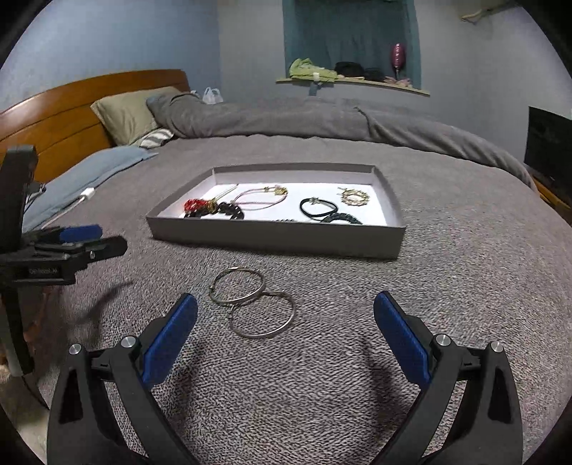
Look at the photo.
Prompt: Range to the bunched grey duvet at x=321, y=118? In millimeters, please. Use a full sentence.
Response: From where the picture was taken, the bunched grey duvet at x=321, y=118 is about 721 mm away.

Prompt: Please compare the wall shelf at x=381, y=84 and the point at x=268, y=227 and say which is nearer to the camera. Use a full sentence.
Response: Looking at the wall shelf at x=381, y=84 and the point at x=268, y=227, what sits nearer the lens is the point at x=268, y=227.

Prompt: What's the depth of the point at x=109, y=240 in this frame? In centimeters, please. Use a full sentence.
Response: From the viewpoint of this photo, the point at x=109, y=240 is 14.5 cm away.

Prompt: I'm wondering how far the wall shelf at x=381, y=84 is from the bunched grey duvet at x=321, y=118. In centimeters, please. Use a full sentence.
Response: Measured point to point, the bunched grey duvet at x=321, y=118 and the wall shelf at x=381, y=84 are 168.7 cm apart.

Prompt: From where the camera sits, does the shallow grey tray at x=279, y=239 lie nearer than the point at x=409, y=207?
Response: yep

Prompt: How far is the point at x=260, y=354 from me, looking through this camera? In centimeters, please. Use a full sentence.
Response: The camera sees the point at x=260, y=354 at a depth of 12.2 cm.

